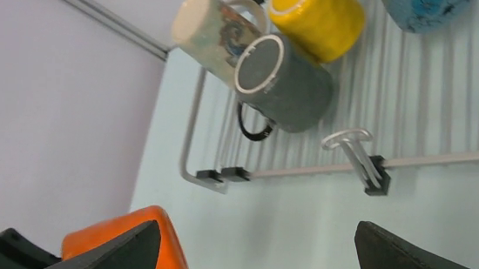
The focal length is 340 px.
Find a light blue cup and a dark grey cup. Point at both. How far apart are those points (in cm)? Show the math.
Light blue cup: at (421, 5), depth ≈ 31.4 cm
Dark grey cup: at (278, 79), depth ≈ 35.4 cm
Offset across the image ≈ 14.4 cm
Depth offset = 35.4 - 31.4 = 4.0 cm
Total distance = sqrt(offset across the image^2 + depth offset^2) = sqrt(14.4^2 + 4.0^2) = 14.9 cm
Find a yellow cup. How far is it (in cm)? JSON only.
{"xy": [319, 13], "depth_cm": 36.7}
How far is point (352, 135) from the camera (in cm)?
28.2
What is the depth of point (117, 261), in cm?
10.6
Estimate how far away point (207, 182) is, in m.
0.494
